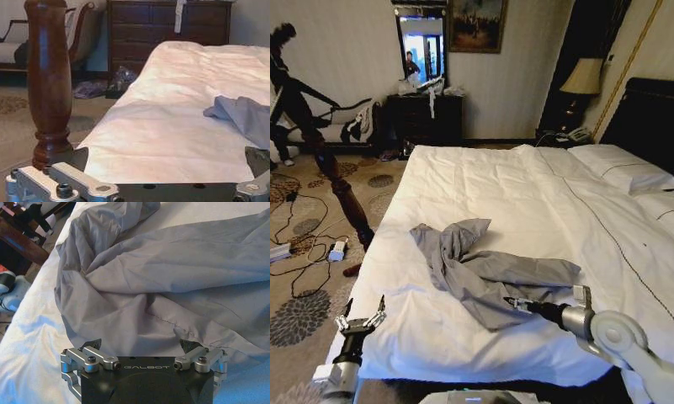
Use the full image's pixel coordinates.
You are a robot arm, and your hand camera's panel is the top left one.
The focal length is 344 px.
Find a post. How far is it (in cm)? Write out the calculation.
Position in the image: (45, 19)
Endpoints: (27, 17), (64, 15)
Apparent size = √((64 − 27)² + (17 − 15)²) = 37 px
Real size ≈ 7.7 cm
Depth = focal length × real size / apparent size = 344 × 7.7 / 37 = 71.6 cm
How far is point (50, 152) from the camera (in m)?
0.772
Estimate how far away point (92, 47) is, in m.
3.572
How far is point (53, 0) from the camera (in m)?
0.727
